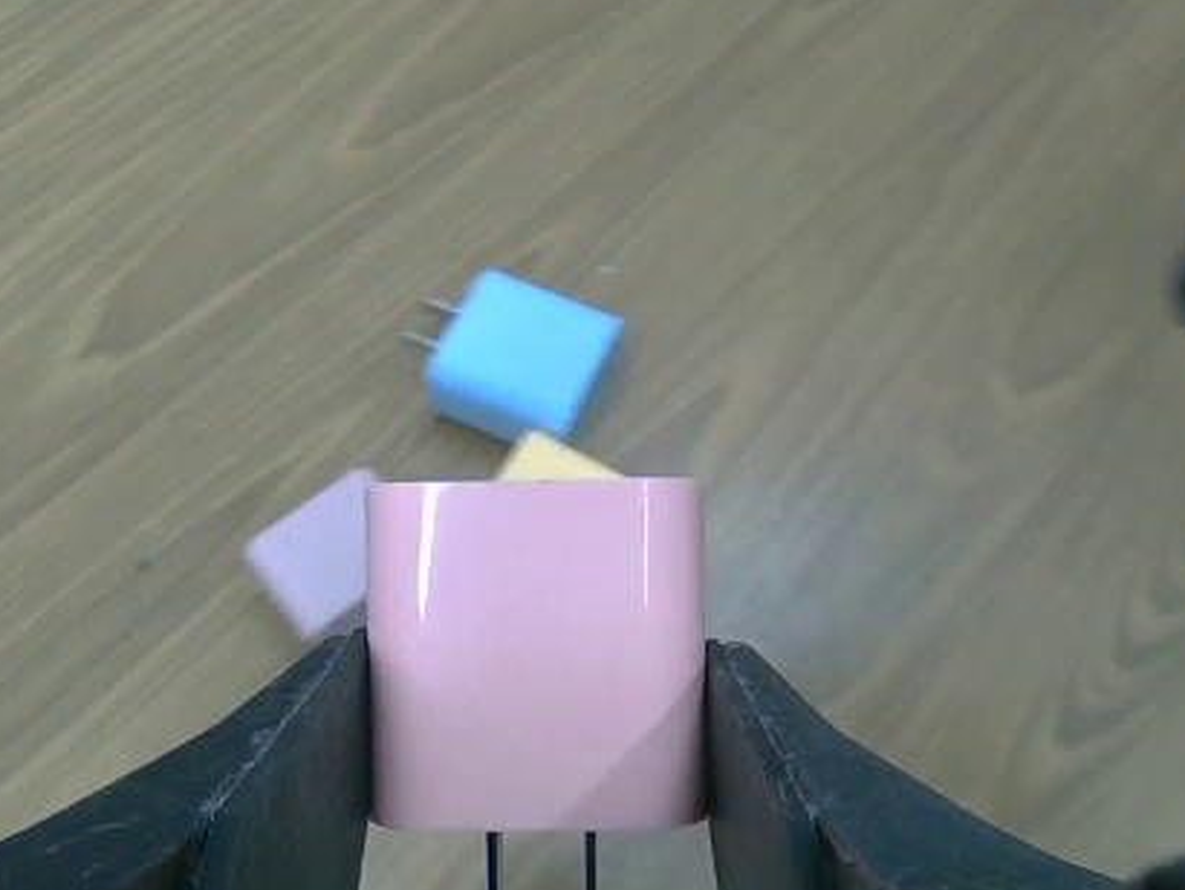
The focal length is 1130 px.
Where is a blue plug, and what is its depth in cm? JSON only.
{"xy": [515, 362], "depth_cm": 30.6}
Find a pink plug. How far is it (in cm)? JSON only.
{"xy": [536, 619], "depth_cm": 13.3}
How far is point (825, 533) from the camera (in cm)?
32.0
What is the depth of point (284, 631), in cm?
29.9
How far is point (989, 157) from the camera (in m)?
0.381
